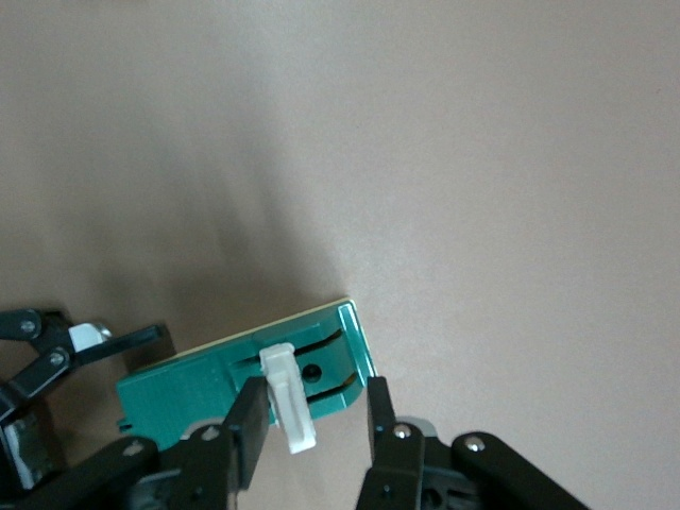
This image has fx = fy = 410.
**What's the distance from my viewpoint to the handle located at column 289, row 408?**
Measured from the camera, the handle located at column 289, row 408 is 152 millimetres away.

**How broad is the handle located at column 289, row 408?**
The handle located at column 289, row 408 measures 13 millimetres across.

**Looking at this picture, how long is the handle located at column 289, row 408?**
A ruler laid along the handle located at column 289, row 408 would read about 42 millimetres.

